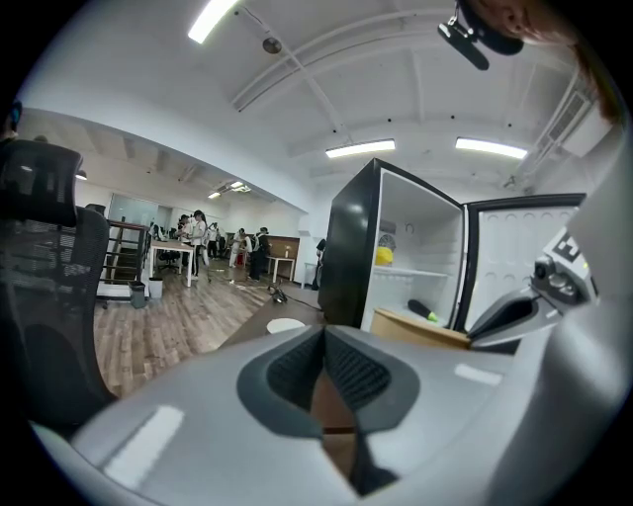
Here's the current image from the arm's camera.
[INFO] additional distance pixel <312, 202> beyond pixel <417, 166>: 1.65 m
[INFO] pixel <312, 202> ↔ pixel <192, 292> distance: 3.81 m
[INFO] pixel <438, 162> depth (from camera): 2.45 m
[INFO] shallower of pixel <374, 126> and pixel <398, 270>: pixel <398, 270>
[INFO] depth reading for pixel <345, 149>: 2.33 m
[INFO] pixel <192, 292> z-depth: 2.16 m
